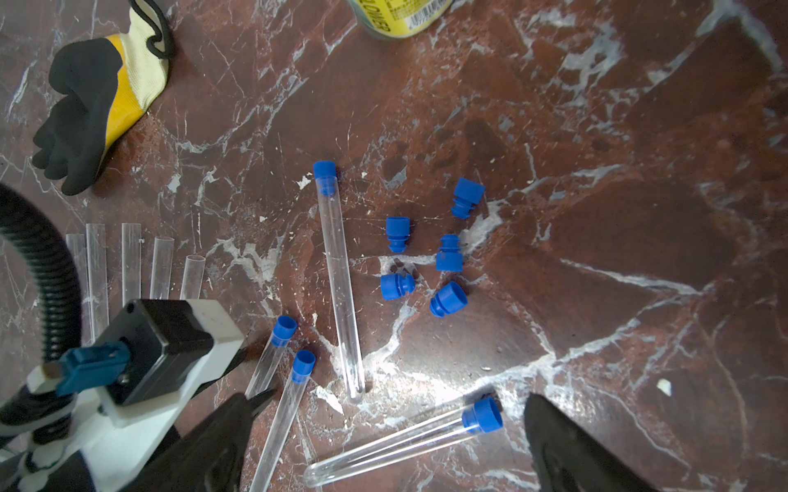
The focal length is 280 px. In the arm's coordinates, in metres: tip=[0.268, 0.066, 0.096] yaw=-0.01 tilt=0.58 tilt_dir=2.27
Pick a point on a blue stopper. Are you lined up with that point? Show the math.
Blue stopper: at (450, 299)
Spot straight below the gripper: (441, 326)
Gap right in the picture ≈ 0.008 m
Gap up in the picture ≈ 0.020 m
Picture right, in the arm's axes = (cos(yaw), sin(yaw)) = (cos(-0.01), sin(-0.01)) = (1.000, -0.010)
Picture up, in the arm's axes = (-sin(yaw), cos(yaw)) = (0.010, 1.000)
Move = gap right × picture right + gap up × picture up = 0.008 × (1.000, -0.010) + 0.020 × (0.010, 1.000) = (0.008, 0.020) m
Target = tip + move = (0.268, 0.066) + (0.008, 0.020) = (0.276, 0.086) m
Length of the move = √(0.008² + 0.020²) = 0.022 m
Lined up (within 0.02 m)? 0.022 ≥ 0.02, so no
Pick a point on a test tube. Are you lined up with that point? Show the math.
Test tube: at (461, 424)
Spot straight below the gripper: (441, 326)
Gap right in the picture ≈ 0.014 m
Gap up in the picture ≈ -0.057 m
Picture right, in the arm's axes = (cos(yaw), sin(yaw)) = (cos(-0.01), sin(-0.01)) = (1.000, -0.010)
Picture up, in the arm's axes = (-sin(yaw), cos(yaw)) = (0.010, 1.000)
Move = gap right × picture right + gap up × picture up = 0.014 × (1.000, -0.010) + (-0.057) × (0.010, 1.000) = (0.013, -0.057) m
Target = tip + move = (0.268, 0.066) + (0.013, -0.057) = (0.281, 0.009) m
Length of the move = √(0.013² + (-0.057)²) = 0.058 m
Lined up (within 0.02 m)? 0.058 ≥ 0.02, so no
